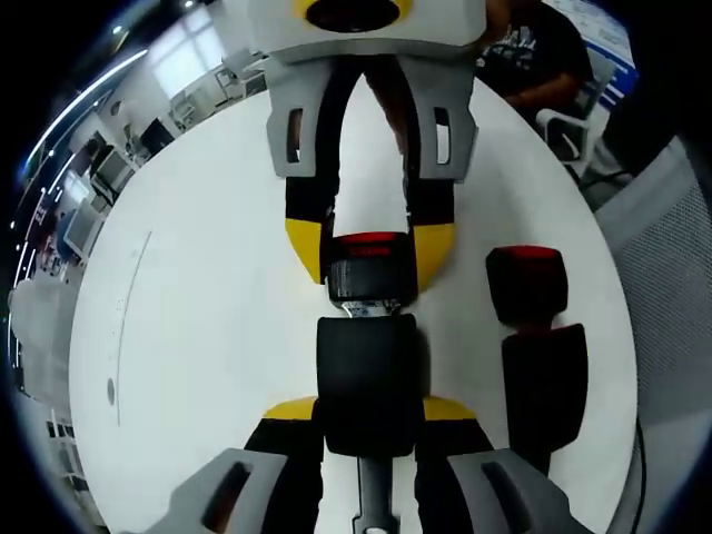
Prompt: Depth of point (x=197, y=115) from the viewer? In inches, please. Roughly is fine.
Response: The depth of point (x=197, y=115) is 82in.

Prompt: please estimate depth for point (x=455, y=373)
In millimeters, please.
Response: From the lens, point (x=455, y=373) is about 124mm away.

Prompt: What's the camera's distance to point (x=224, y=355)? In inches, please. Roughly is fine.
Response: Measured from the camera, point (x=224, y=355) is 6in away.

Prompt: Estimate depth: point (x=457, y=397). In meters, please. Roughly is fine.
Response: Point (x=457, y=397) lies at roughly 0.12m from the camera.

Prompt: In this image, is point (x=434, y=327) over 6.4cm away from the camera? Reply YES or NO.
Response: YES

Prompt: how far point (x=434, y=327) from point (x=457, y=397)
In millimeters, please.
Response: Point (x=434, y=327) and point (x=457, y=397) are 45mm apart.

